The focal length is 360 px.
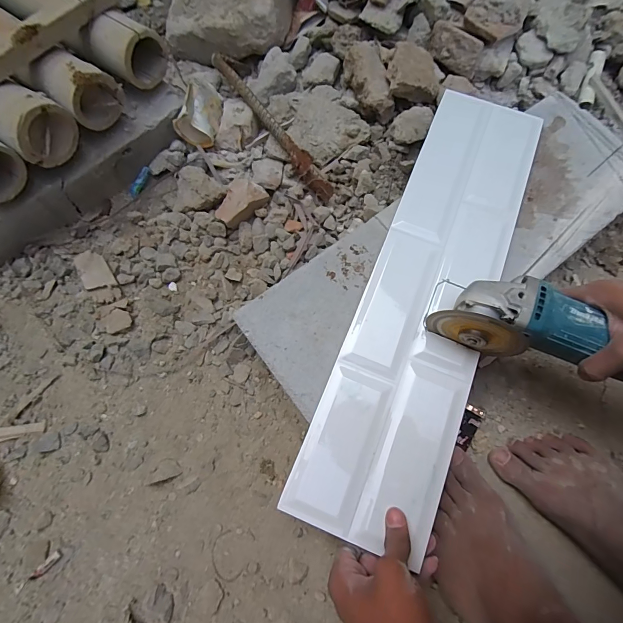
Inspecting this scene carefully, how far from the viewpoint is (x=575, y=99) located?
0.55 m

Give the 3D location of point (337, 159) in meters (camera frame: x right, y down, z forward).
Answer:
(0.041, -0.236, 0.558)

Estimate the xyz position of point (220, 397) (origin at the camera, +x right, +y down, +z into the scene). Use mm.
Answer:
(-118, 112, 470)

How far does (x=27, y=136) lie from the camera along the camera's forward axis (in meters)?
0.44

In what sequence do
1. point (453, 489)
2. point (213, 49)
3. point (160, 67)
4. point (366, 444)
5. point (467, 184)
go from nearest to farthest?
1. point (366, 444)
2. point (453, 489)
3. point (467, 184)
4. point (160, 67)
5. point (213, 49)

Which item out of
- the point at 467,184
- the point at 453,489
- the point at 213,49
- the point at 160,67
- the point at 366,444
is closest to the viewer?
the point at 366,444

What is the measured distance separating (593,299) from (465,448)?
0.741 feet

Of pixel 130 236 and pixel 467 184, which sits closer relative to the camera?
pixel 467 184

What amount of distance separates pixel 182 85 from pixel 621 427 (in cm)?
85.6

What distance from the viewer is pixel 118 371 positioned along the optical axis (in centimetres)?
47.6

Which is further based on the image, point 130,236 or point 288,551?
point 130,236

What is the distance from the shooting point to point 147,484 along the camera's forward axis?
1.375 feet

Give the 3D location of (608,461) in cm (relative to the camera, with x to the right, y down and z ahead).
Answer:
(38.1, 19.2, 44.9)

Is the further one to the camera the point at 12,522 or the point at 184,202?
the point at 184,202

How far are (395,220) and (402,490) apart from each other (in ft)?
1.03

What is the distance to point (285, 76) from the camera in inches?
22.98

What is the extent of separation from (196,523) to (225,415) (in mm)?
120

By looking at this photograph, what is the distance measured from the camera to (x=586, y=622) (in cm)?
38.8

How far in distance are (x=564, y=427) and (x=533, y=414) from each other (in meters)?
0.04

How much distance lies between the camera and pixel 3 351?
493 mm

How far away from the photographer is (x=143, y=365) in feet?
1.59

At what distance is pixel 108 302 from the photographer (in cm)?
50.4

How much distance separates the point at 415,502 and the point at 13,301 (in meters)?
0.57
